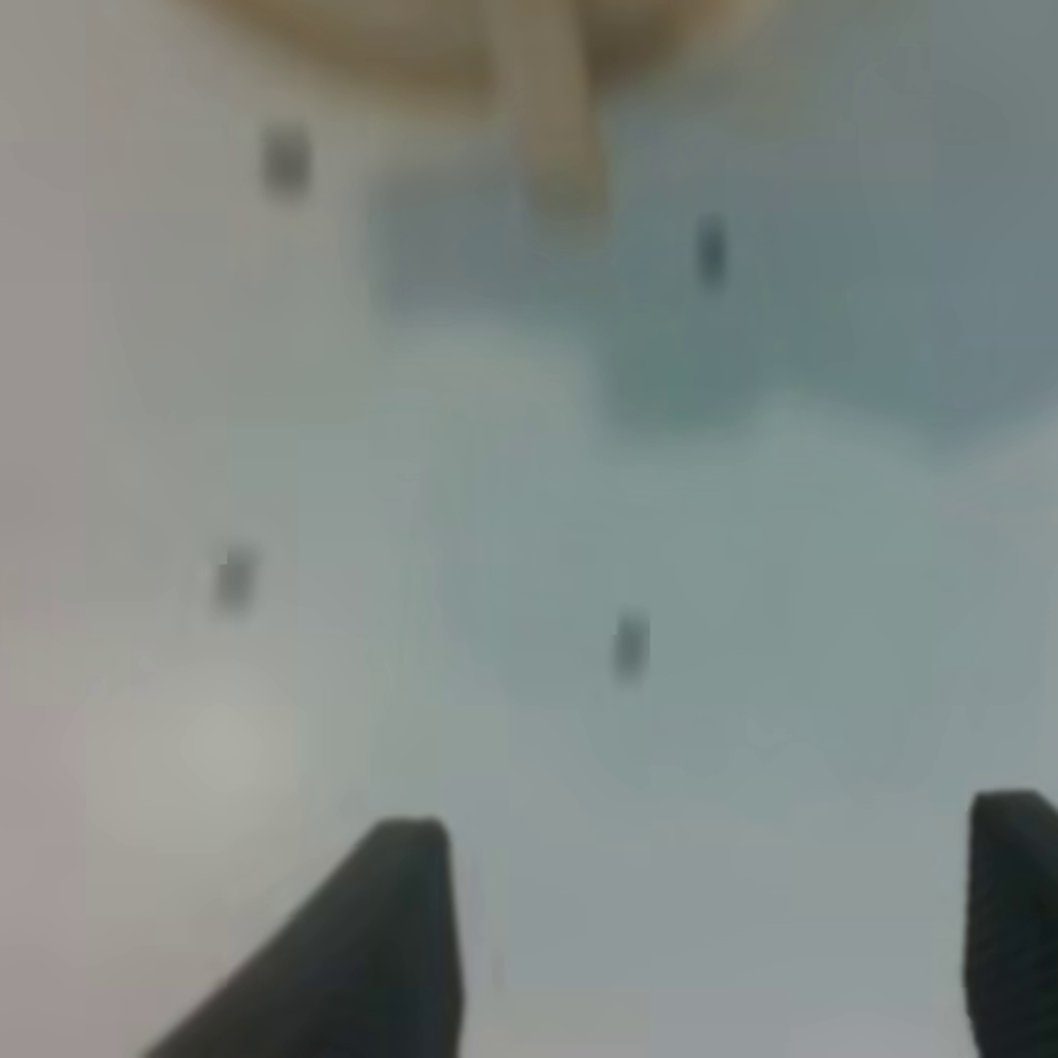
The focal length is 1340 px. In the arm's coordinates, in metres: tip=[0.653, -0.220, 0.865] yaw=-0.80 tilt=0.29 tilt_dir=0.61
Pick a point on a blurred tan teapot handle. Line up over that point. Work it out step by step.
Blurred tan teapot handle: pixel (545, 100)
Going straight down, the gripper lands at: (614, 623)
Error right in the picture ≈ -0.012 m
Error up in the picture ≈ 0.087 m
Picture right, in the arm's axes = (cos(yaw), sin(yaw)) = (cos(-0.80), sin(-0.80)) = (0.697, -0.717)
Picture up, in the arm's axes = (-sin(yaw), cos(yaw)) = (0.717, 0.697)
Move = error right * picture right + error up * picture up = -0.012 * (0.697, -0.717) + 0.087 * (0.717, 0.697) = (0.054, 0.069) m
Goal = tip + move = (0.653, -0.220) + (0.054, 0.069) = (0.707, -0.151) m
Length of the move = sqrt(0.054^2 + 0.069^2) = 0.088 m
Lined up to begin with (within 0.02 m)? 0.088 >= 0.02, so no
